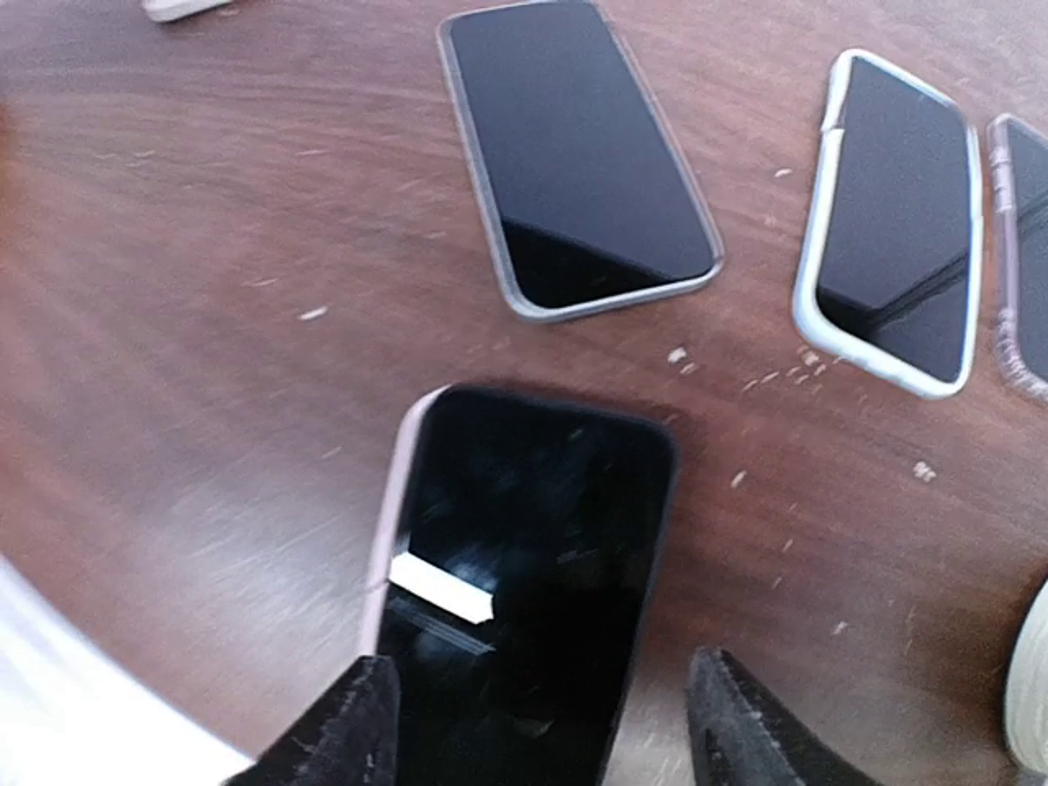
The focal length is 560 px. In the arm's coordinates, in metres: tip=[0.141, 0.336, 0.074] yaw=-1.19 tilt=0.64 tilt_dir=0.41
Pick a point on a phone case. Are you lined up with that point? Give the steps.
Phone case: at (816, 328)
Spot straight below the gripper: (546, 633)
Error right in the picture ≈ 0.093 m
Error up in the picture ≈ 0.089 m
Picture right, in the arm's axes = (cos(yaw), sin(yaw)) = (cos(-1.19), sin(-1.19)) = (0.372, -0.928)
Picture up, in the arm's axes = (-sin(yaw), cos(yaw)) = (0.928, 0.372)
Move = error right × picture right + error up × picture up = 0.093 × (0.372, -0.928) + 0.089 × (0.928, 0.372) = (0.117, -0.053) m
New position = tip + move = (0.141, 0.336) + (0.117, -0.053) = (0.258, 0.283) m
Length of the move = √(0.117² + (-0.053)²) = 0.128 m
Lined up (within 0.02 m)? 0.128 ≥ 0.02, so no
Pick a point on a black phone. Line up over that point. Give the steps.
Black phone: at (598, 221)
Spot straight below the gripper: (546, 633)
Error right in the picture ≈ 0.020 m
Error up in the picture ≈ 0.126 m
Picture right, in the arm's axes = (cos(yaw), sin(yaw)) = (cos(-1.19), sin(-1.19)) = (0.372, -0.928)
Picture up, in the arm's axes = (-sin(yaw), cos(yaw)) = (0.928, 0.372)
Move = error right × picture right + error up × picture up = 0.020 × (0.372, -0.928) + 0.126 × (0.928, 0.372) = (0.124, 0.028) m
New position = tip + move = (0.141, 0.336) + (0.124, 0.028) = (0.265, 0.364) m
Length of the move = √(0.124² + 0.028²) = 0.127 m
Already lined up (within 0.02 m)? 0.127 ≥ 0.02, so no
